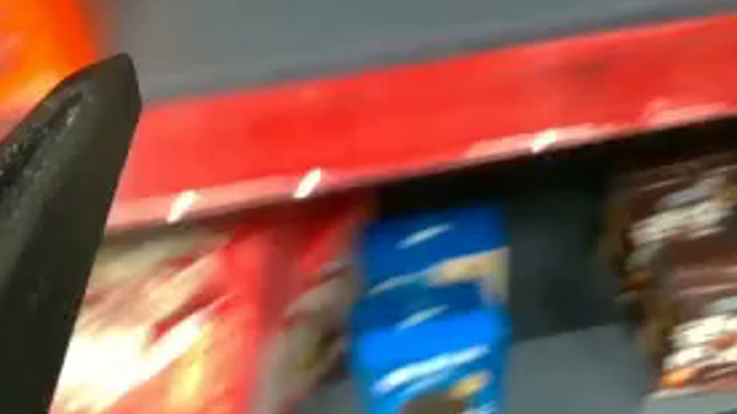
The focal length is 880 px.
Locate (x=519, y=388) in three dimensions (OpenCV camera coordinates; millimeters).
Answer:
(109, 130, 639)

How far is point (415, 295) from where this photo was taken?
0.555 m

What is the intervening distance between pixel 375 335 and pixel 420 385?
0.156 feet

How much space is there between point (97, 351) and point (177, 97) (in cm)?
15.8

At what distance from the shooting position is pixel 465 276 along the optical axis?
21.97 inches

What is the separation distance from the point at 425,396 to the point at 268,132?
31.6 cm

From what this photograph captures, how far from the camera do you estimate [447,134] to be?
1.030 feet

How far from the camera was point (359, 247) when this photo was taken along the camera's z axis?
0.563 metres

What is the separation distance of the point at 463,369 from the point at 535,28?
290 millimetres

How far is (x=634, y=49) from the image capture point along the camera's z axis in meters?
0.314

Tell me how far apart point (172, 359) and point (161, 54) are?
0.151 meters

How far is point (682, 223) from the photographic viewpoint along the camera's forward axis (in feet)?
1.969

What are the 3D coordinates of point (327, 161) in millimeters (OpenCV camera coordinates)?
(-15, -17, 312)

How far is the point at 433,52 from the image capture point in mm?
310

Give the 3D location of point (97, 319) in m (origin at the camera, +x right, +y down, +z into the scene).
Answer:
(-0.125, 0.051, 0.414)

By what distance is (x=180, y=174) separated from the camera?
30.7 centimetres

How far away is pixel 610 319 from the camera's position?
2.177 ft

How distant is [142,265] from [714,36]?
0.278 meters
